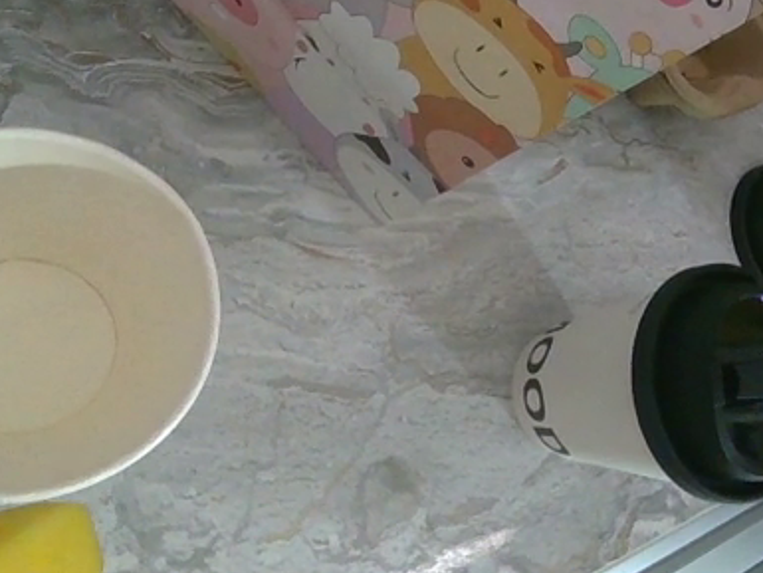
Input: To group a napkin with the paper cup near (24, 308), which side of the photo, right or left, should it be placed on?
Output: Left
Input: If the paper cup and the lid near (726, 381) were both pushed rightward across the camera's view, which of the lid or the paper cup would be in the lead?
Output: The lid
